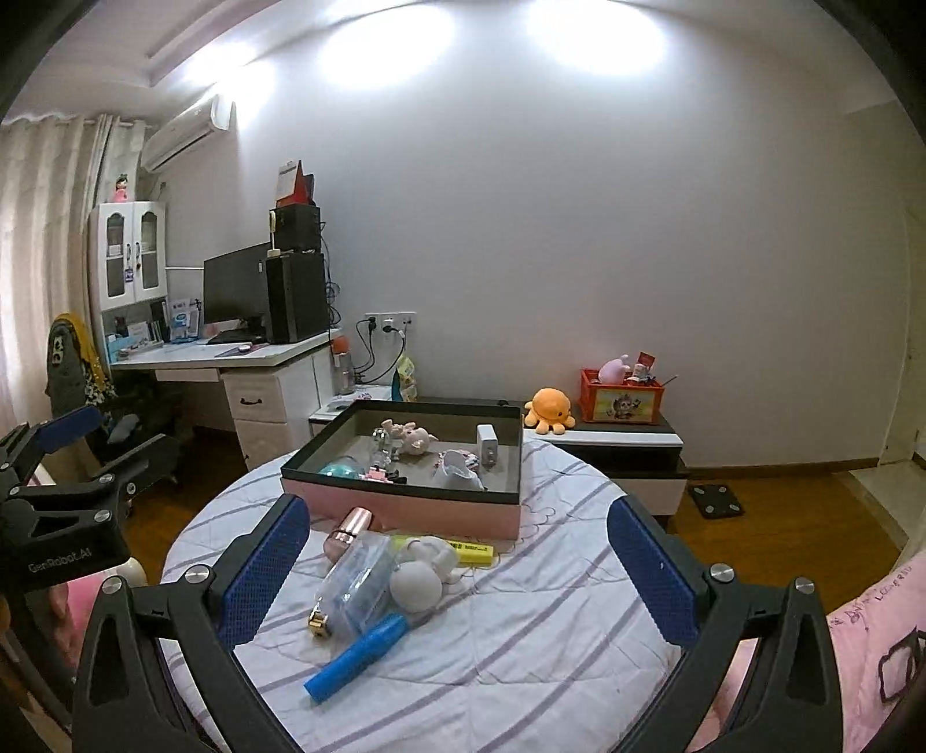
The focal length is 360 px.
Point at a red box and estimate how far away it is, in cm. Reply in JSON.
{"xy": [606, 404], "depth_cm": 129.7}
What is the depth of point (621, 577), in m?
0.279
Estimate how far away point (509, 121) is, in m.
1.176
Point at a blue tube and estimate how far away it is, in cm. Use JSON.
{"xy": [374, 644], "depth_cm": 21.5}
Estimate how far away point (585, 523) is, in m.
0.360
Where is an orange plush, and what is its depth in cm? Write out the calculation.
Pixel: (548, 411)
Opposite edges: (550, 388), (550, 429)
Span in the image = 429 − 388 = 41 px
Physical span ≈ 15.0 cm
Depth = focal length × physical span ÷ span in the image = 360 × 15.0 ÷ 41 = 131.7 cm
